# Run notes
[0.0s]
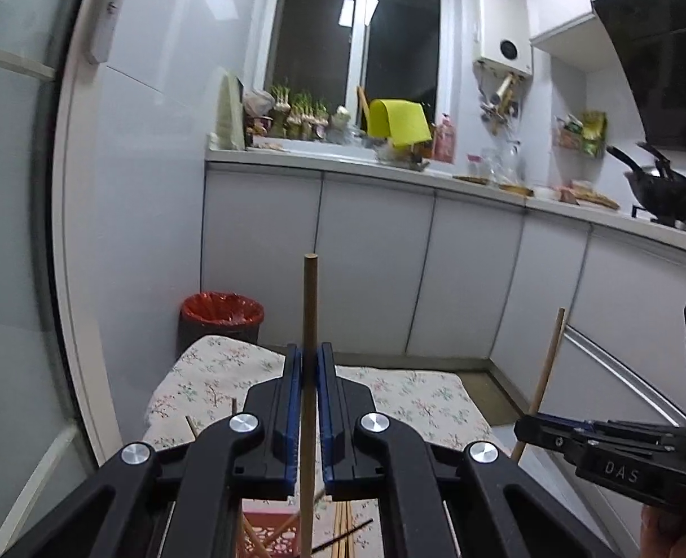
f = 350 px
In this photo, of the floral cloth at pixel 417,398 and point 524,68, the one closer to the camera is the floral cloth at pixel 417,398.
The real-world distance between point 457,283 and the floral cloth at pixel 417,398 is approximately seventy centimetres.
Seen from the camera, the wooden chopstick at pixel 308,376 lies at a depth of eleven centimetres.
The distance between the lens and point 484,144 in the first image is one hundred sixty-five centimetres.
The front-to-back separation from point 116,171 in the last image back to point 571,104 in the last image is eighty-one centimetres.
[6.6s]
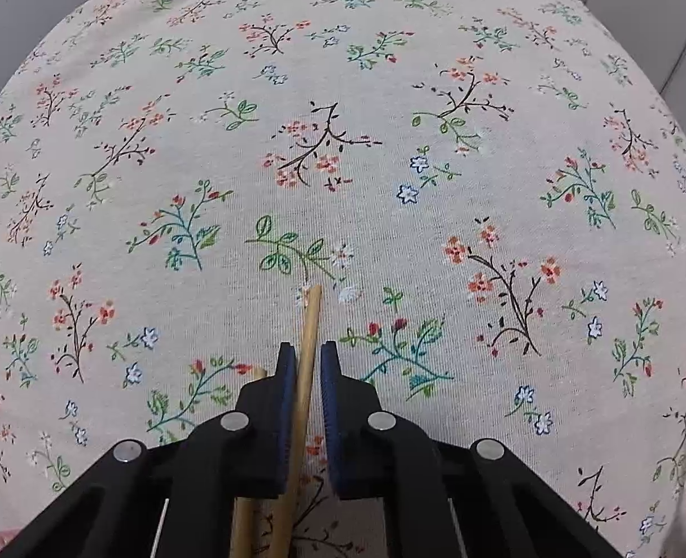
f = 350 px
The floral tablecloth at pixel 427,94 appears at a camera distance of sixteen centimetres.
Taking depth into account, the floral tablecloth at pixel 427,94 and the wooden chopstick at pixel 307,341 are fourteen centimetres apart.
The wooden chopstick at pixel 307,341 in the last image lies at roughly thirteen centimetres from the camera.
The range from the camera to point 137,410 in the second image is twelve centimetres.
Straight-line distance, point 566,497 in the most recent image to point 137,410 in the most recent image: eighteen centimetres.
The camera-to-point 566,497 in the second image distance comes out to ten centimetres.
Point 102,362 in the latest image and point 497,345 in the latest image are seventeen centimetres apart.
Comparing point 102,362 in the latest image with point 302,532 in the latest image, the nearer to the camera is point 302,532 in the latest image.
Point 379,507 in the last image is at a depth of eleven centimetres.
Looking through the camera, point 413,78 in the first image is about one hundred sixty-seven centimetres away.
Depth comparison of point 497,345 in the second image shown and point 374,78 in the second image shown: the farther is point 374,78 in the second image shown.
